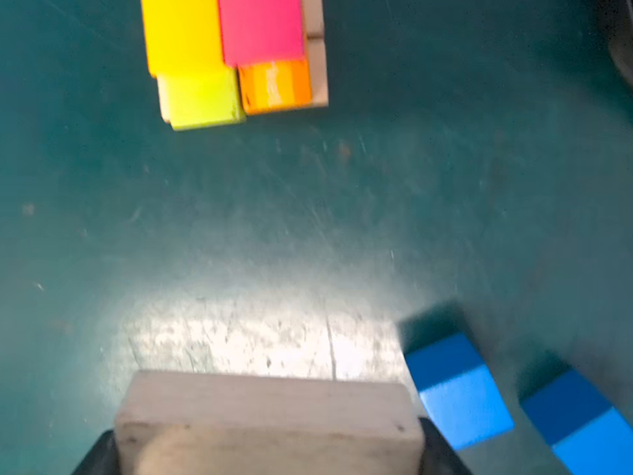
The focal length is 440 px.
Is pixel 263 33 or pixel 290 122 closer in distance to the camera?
pixel 263 33

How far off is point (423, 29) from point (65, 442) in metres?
0.276

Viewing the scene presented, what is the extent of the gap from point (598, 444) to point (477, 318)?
0.199ft

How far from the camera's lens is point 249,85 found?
0.169 meters

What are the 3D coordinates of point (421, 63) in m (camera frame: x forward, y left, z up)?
(0.197, -0.045, 0.073)

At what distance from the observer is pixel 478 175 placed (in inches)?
8.23

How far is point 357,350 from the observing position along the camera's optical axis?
8.98 inches

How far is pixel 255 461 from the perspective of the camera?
0.279 ft

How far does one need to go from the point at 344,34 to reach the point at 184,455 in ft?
0.557

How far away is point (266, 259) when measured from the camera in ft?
0.711

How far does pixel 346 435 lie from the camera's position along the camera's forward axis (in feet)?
0.281

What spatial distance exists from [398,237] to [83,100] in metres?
0.165

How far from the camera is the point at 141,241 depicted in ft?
0.701

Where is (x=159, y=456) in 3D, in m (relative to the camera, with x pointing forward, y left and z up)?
(0.083, 0.030, -0.039)

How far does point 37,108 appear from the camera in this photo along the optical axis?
197mm

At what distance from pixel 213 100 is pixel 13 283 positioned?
0.153 metres

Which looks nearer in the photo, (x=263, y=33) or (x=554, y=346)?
(x=263, y=33)

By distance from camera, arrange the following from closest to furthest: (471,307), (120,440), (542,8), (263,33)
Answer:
(120,440)
(263,33)
(542,8)
(471,307)

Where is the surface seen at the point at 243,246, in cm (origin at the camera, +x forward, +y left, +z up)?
(21.5, 3.7, -0.4)

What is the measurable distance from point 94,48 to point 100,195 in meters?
0.067

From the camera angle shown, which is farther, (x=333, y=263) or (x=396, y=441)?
(x=333, y=263)

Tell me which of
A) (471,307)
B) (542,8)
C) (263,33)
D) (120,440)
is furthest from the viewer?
(471,307)

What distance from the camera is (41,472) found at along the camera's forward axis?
0.245 meters
